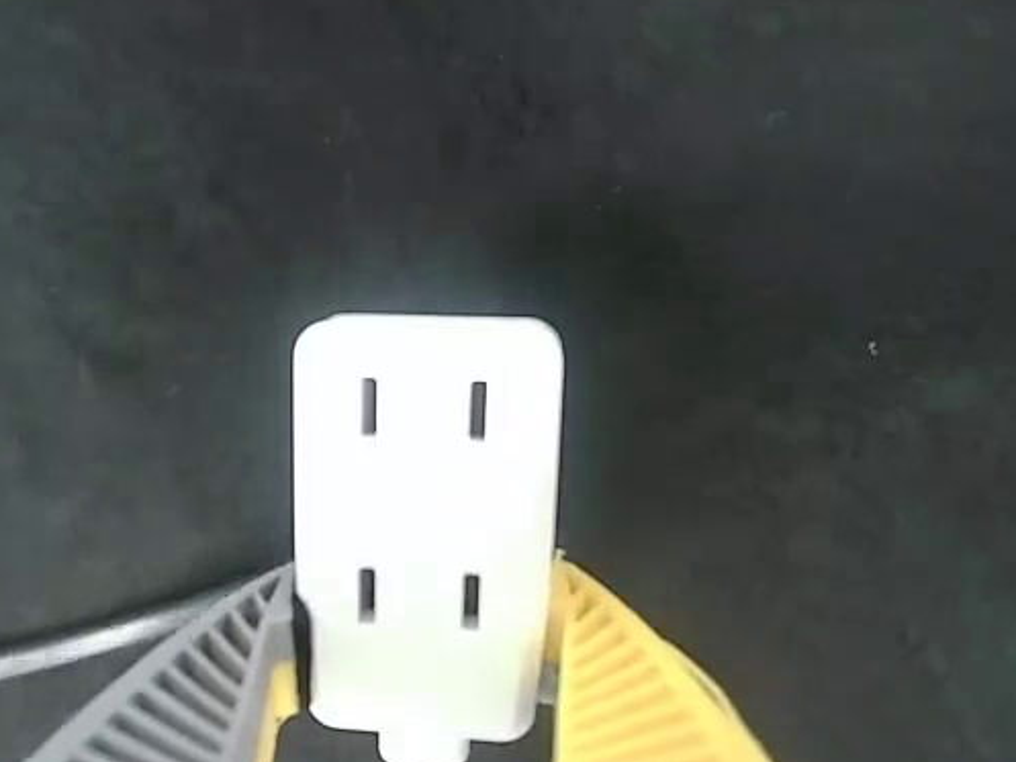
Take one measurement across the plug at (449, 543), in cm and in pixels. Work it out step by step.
Real span ≈ 3.1 cm
Edge pixels: (295, 543), (552, 543)
Span in pixels = 552 - 295 = 257 px
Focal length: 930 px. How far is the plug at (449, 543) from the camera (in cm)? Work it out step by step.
Distance = focal length × real span / span in pixels = 930 × 3.1 / 257 = 11.2 cm
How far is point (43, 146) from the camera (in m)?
0.157
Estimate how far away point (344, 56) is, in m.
0.148
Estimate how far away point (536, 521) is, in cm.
10.8
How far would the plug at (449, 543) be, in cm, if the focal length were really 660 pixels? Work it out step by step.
Distance = focal length × real span / span in pixels = 660 × 3.1 / 257 = 8.0 cm
